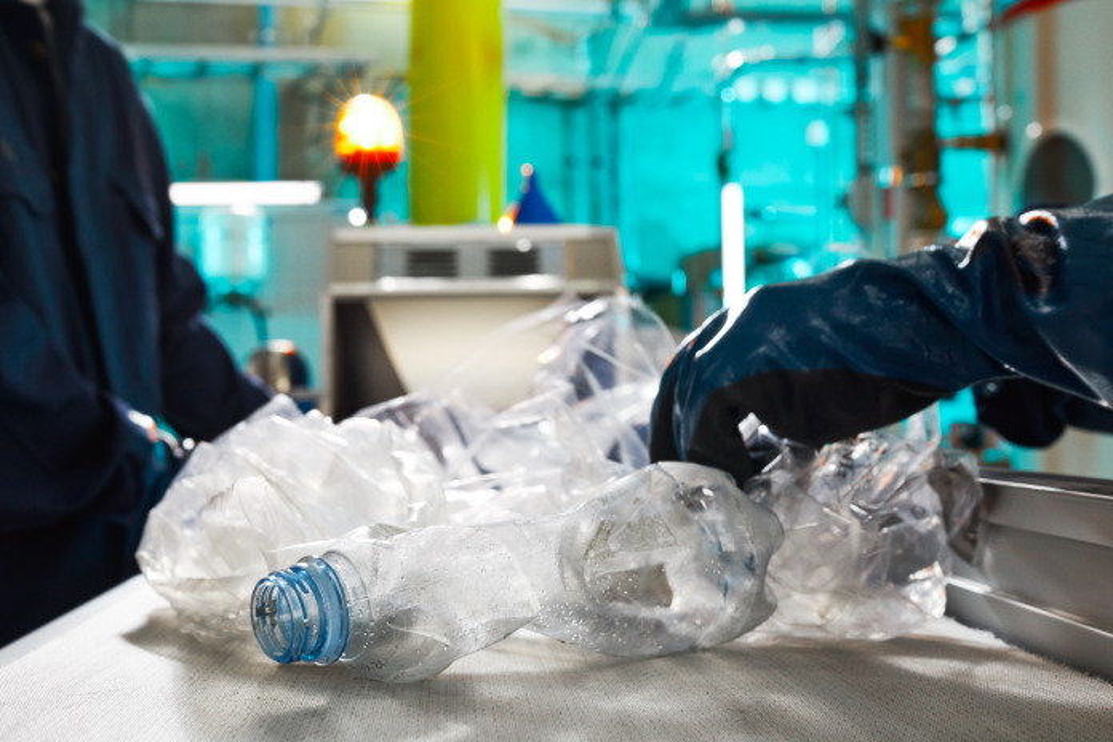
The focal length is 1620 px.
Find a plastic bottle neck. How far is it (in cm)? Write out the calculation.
Location: (301, 613)
Opposite edges: (301, 560), (303, 661)
Size in the image = sqrt((303 - 301)**2 + (661 - 560)**2) = 101 px
True size ~ 2.9 cm
Distance = focal length * true size / size in the image = 1620 * 2.9 / 101 = 46.5 cm
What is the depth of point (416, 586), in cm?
48.4
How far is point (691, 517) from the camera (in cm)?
50.8
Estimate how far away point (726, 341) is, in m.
0.51
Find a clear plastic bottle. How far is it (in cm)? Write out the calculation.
Location: (534, 579)
Opposite edges: (251, 618), (779, 541)
Size in the image = sqrt((779 - 251)**2 + (618 - 541)**2) = 534 px
True size ~ 16.5 cm
Distance = focal length * true size / size in the image = 1620 * 16.5 / 534 = 50.1 cm
